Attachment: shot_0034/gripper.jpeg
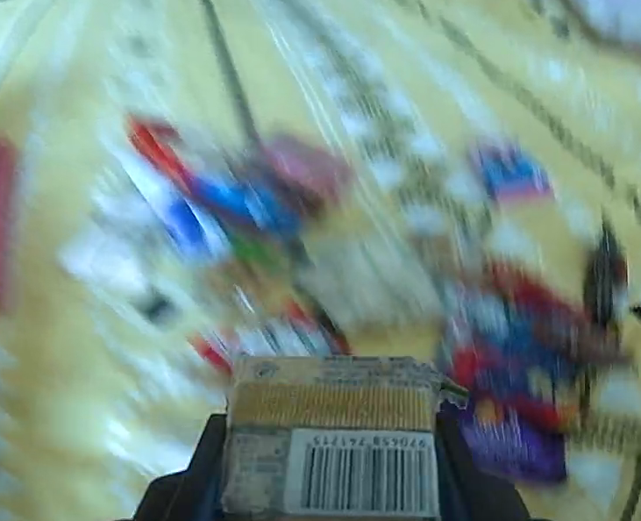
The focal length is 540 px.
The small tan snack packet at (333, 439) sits one hundred millimetres from the camera.
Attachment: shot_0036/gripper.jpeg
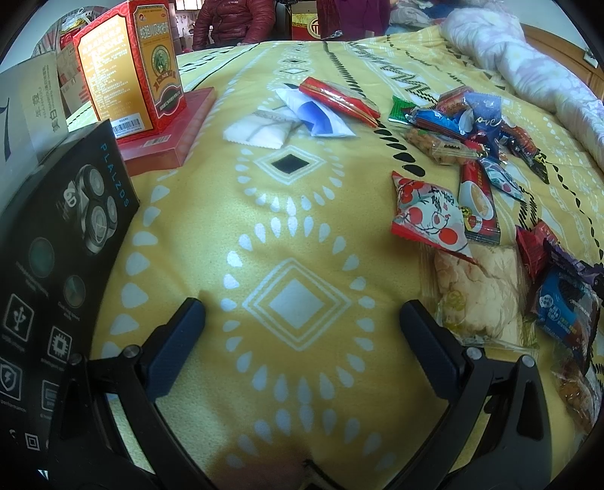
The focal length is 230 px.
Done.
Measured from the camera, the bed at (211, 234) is one hundred fifteen millimetres away.
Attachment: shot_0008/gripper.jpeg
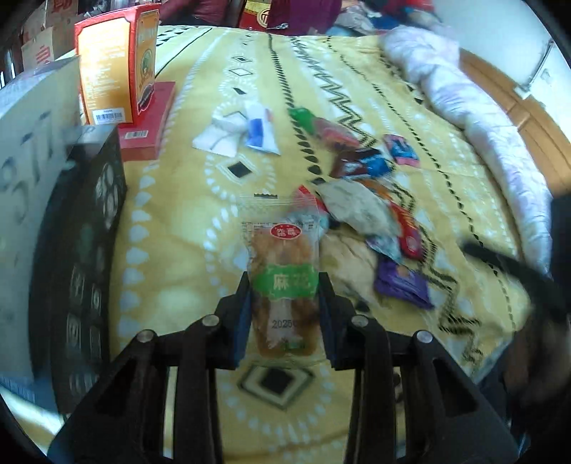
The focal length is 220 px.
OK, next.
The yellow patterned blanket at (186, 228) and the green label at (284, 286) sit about one hundred five millimetres from each other.
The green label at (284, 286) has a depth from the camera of one hundred two millimetres.
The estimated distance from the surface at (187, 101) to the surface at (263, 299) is three hundred four millimetres.
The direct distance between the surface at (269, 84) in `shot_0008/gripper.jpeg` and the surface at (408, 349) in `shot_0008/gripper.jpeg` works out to four hundred forty-five millimetres.
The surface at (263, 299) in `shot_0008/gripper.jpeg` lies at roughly one hundred one millimetres from the camera.
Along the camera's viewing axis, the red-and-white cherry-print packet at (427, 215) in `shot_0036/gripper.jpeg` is one hundred millimetres out.
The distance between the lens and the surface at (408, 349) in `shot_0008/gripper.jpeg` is sixty-three millimetres.
